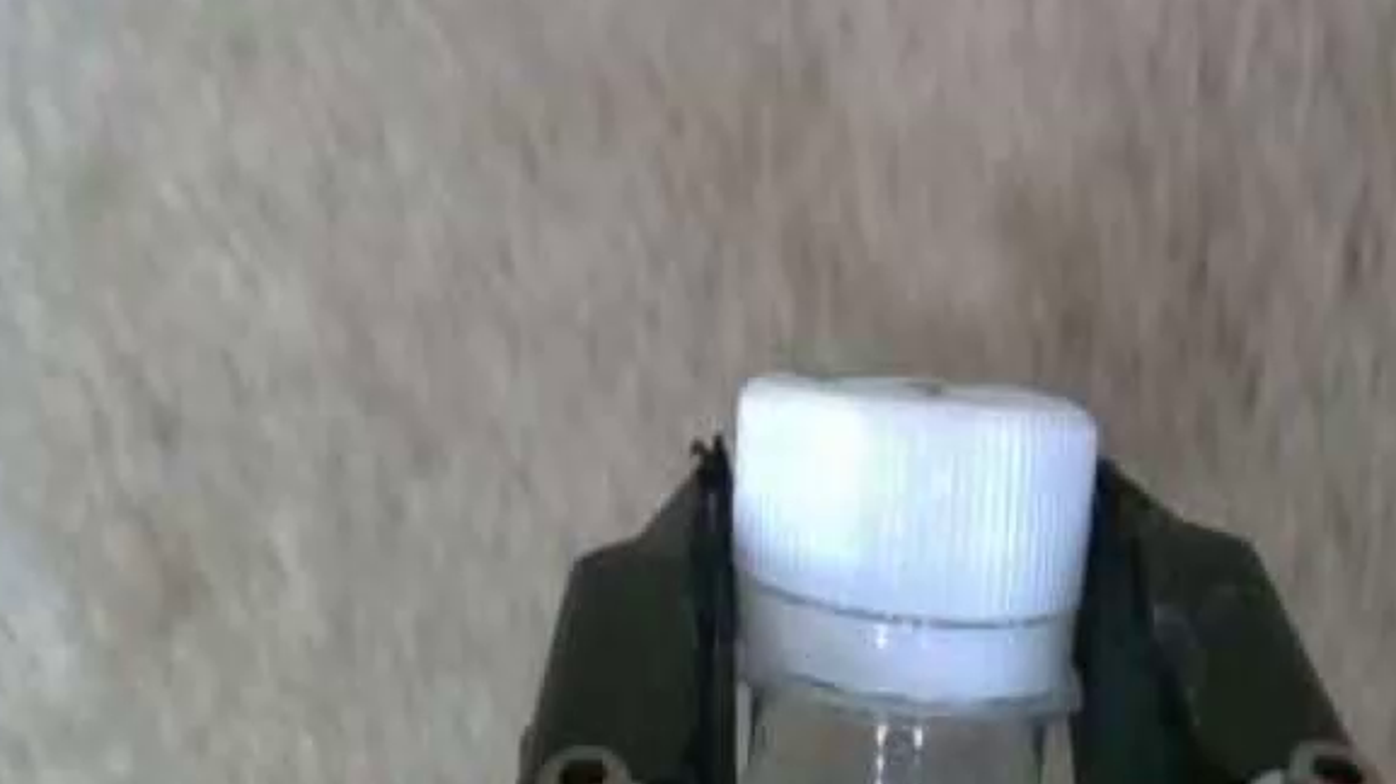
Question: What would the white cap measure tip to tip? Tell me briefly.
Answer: The real-world length of the white cap comes to approximately 3.4cm.

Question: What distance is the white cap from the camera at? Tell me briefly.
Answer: Relative to the camera, the white cap sits at a depth of 11.1cm.

